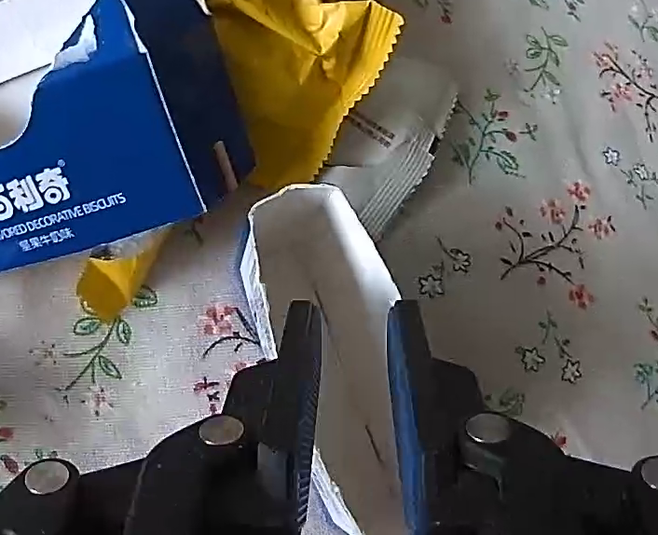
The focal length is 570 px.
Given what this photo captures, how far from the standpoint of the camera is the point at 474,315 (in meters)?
0.20

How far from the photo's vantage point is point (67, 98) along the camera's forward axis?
4.74 inches

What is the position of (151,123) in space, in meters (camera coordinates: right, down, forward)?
(-0.043, -0.033, 0.130)

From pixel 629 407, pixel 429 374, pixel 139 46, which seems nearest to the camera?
pixel 429 374

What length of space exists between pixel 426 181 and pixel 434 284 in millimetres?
39

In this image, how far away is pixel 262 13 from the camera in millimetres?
141

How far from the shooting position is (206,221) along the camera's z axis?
0.607 ft

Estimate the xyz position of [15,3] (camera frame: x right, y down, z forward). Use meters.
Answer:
(-0.077, -0.060, 0.112)

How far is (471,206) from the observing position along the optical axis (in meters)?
0.21

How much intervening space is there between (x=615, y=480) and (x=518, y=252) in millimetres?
147

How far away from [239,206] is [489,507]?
0.14 meters

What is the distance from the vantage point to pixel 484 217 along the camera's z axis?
20.9cm

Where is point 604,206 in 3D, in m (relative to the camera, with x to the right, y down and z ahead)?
(0.117, -0.023, 0.224)

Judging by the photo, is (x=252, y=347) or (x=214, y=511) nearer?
(x=214, y=511)

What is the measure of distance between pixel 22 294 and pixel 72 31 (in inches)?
3.44

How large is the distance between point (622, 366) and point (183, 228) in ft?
0.57

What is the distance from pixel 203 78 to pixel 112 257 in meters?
0.06

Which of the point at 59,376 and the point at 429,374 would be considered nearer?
the point at 429,374

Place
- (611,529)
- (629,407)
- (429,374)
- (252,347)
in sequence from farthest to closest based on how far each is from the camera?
(629,407), (252,347), (429,374), (611,529)

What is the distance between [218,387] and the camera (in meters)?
0.17

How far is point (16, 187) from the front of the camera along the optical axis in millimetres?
131

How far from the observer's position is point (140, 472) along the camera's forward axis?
0.08 meters
